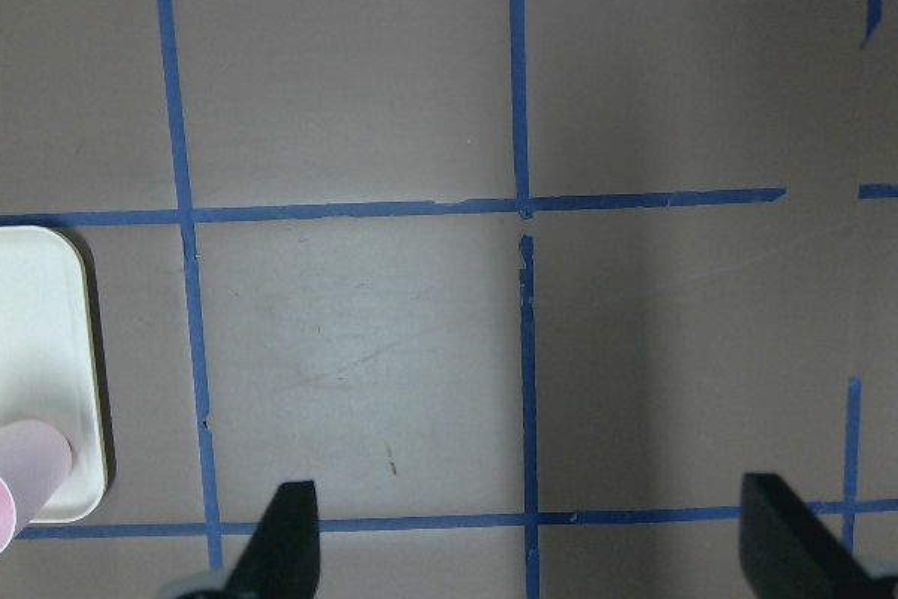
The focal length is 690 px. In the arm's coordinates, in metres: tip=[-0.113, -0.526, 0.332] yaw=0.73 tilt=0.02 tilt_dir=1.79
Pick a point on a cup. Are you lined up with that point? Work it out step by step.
Cup: at (30, 456)
Spot straight below the gripper: (488, 277)
Error right in the image ~ -0.312 m
Error up in the image ~ -0.109 m
Image right, in the arm's axes = (cos(yaw), sin(yaw)) = (cos(0.73), sin(0.73)) = (0.745, 0.667)
Image up, in the arm's axes = (-sin(yaw), cos(yaw)) = (-0.667, 0.745)
Move = error right * image right + error up * image up = -0.312 * (0.745, 0.667) + (-0.109) * (-0.667, 0.745) = (-0.160, -0.289) m
New position = tip + move = (-0.113, -0.526) + (-0.160, -0.289) = (-0.273, -0.815) m
Distance to move = sqrt((-0.160)**2 + (-0.289)**2) = 0.330 m
Lined up (within 0.02 m)? 0.330 >= 0.02, so no
